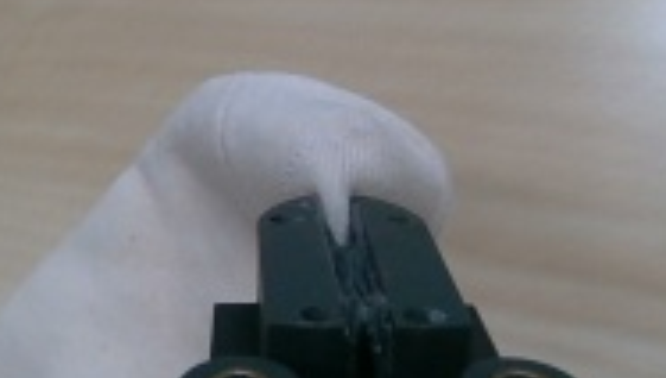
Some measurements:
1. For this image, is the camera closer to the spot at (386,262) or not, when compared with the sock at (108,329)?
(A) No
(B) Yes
(B) Yes
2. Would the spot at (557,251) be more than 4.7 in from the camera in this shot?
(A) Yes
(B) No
(A) Yes
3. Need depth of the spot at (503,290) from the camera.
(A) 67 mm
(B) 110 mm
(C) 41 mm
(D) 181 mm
(D) 181 mm
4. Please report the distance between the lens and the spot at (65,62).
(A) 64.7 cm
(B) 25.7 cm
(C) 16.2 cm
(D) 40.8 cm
(B) 25.7 cm
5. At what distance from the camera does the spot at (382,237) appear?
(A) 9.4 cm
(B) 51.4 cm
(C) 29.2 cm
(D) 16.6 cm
(A) 9.4 cm
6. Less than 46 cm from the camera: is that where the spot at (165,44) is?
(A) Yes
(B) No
(A) Yes
